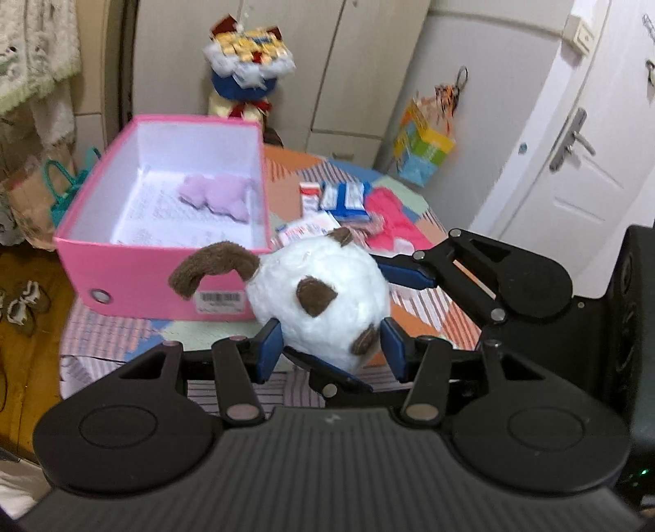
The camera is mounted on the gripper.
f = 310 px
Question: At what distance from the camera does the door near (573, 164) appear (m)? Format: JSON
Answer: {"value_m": 0.722}

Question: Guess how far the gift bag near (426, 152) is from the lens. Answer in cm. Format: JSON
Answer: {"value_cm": 89.0}

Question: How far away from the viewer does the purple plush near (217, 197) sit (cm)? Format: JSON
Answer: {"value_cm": 41.8}

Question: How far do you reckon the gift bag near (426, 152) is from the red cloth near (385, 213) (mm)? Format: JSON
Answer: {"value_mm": 504}

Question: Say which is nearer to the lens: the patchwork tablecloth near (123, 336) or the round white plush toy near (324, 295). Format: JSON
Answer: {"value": "round white plush toy"}

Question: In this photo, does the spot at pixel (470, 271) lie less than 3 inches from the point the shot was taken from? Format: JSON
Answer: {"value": false}

